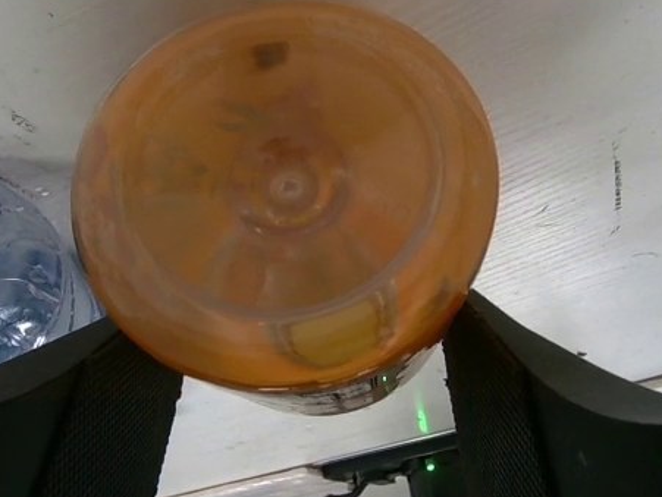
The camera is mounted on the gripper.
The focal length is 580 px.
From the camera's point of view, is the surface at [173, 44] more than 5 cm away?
Yes.
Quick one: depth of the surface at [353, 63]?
9.8 cm.
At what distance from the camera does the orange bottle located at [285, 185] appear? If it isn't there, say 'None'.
10.1 cm.
